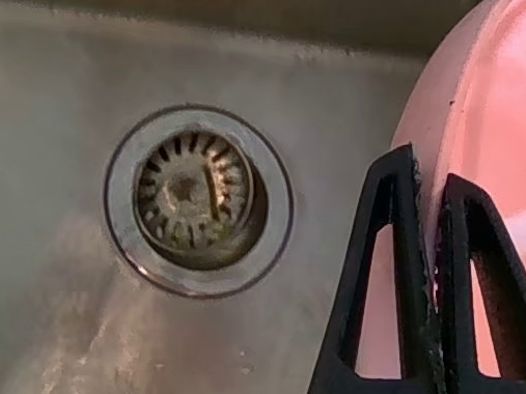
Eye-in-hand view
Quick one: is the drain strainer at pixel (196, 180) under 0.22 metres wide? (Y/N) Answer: Y
